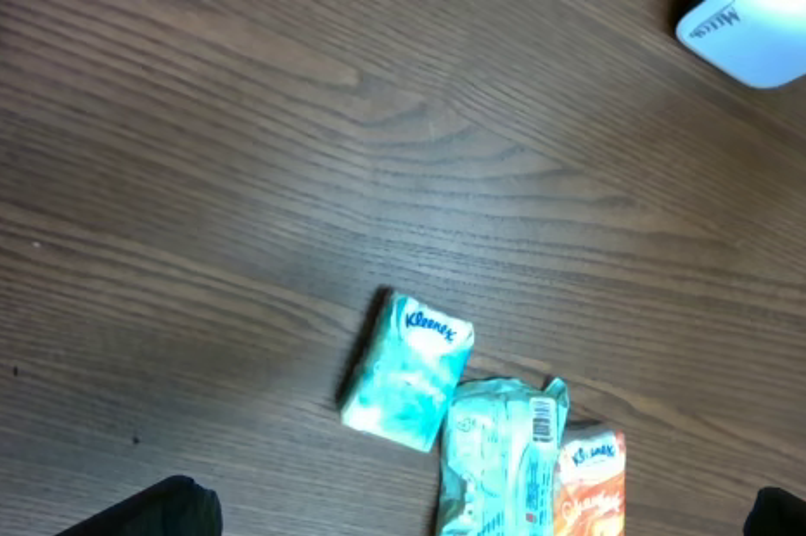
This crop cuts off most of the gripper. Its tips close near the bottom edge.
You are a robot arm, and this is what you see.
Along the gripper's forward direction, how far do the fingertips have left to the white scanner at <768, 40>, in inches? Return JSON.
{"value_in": 11.8}

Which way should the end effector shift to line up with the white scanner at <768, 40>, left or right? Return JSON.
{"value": "right"}

